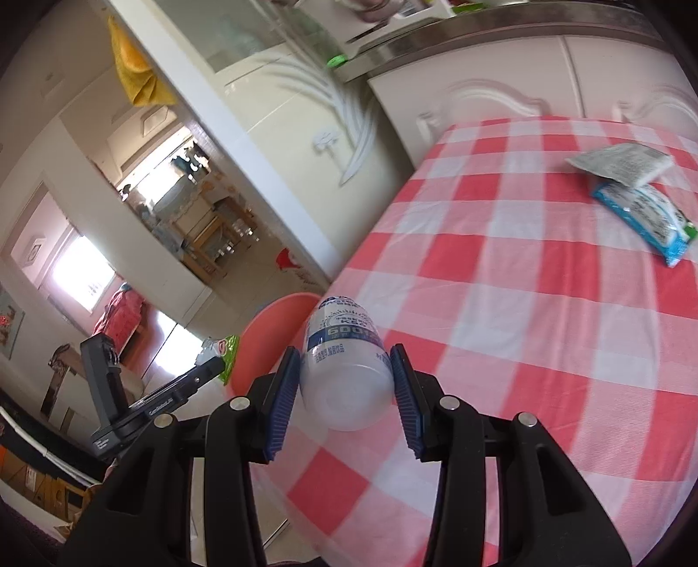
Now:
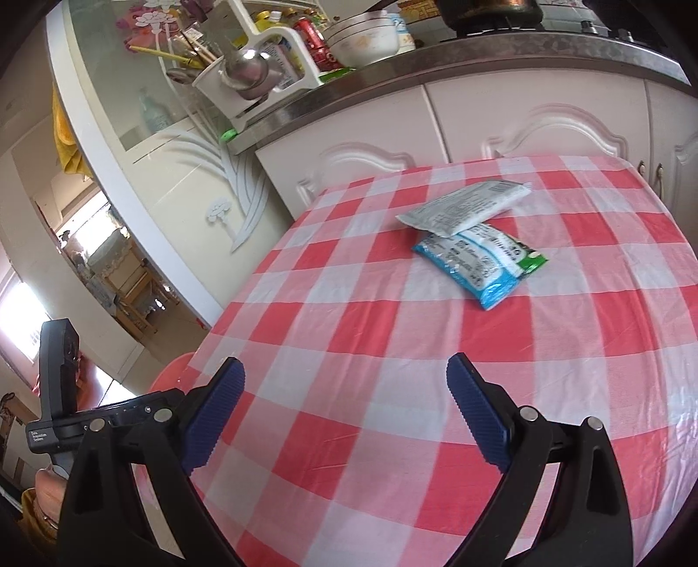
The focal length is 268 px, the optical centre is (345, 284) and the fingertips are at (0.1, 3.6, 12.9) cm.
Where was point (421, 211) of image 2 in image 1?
[591, 158]
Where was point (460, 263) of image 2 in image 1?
[643, 217]
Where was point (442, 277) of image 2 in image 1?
[627, 228]
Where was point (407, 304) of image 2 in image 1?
[605, 249]
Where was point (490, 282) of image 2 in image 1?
[671, 241]
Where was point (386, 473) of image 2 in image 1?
[617, 425]
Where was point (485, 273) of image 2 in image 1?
[667, 232]
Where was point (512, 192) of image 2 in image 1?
[663, 160]
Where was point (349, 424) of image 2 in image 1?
[580, 375]
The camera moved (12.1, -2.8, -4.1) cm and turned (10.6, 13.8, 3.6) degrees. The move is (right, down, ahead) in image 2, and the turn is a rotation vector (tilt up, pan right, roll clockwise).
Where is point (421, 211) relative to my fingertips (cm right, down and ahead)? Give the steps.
Same point in image 1: (591, 158)
Lens distortion: too large to triangulate
Estimated depth ≈ 29.2 cm
Right of the camera ≈ 8.8 cm
Down from the camera ≈ -8.4 cm
From the fingertips = (right, down, depth) − fingertips = (8.8, -8.4, 29.2) − (0.1, 3.6, 12.9) = (8.7, -12.0, 16.3) cm
Between the fingers? no
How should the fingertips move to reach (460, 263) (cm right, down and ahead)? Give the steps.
Same point in image 1: (643, 217)
Lens distortion: too large to triangulate
Estimated depth ≈ 22.1 cm
Right of the camera ≈ 10.1 cm
Down from the camera ≈ -1.8 cm
From the fingertips = (right, down, depth) − fingertips = (10.1, -1.8, 22.1) − (0.1, 3.6, 12.9) = (10.0, -5.4, 9.2) cm
Between the fingers? no
